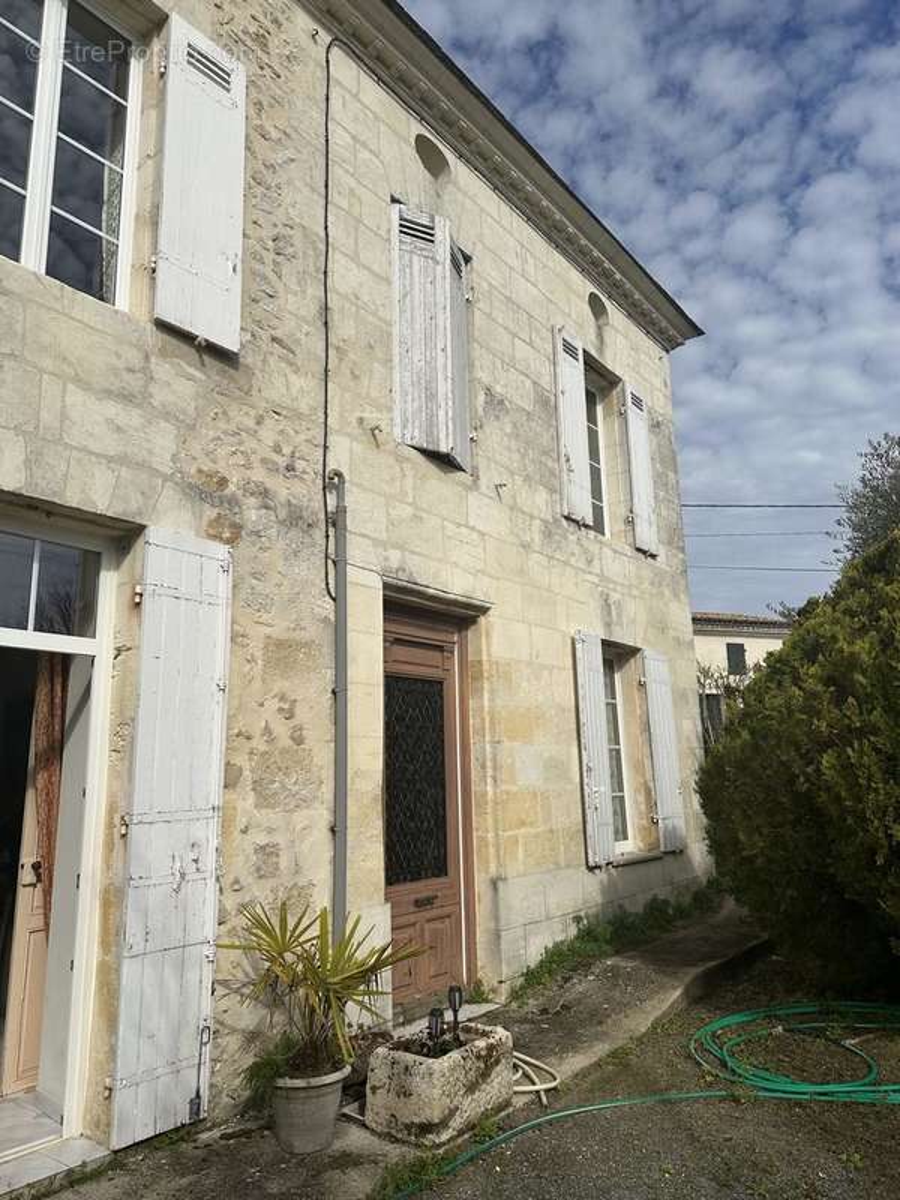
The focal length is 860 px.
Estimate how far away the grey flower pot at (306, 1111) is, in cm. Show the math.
Edges: (310, 1077), (310, 1154)
Physical span ≈ 29.1 cm
Span in the image = 1154 - 1077 = 77 px
Distance = focal length × physical span / span in the image = 860 × 29.1 / 77 = 325.0 cm
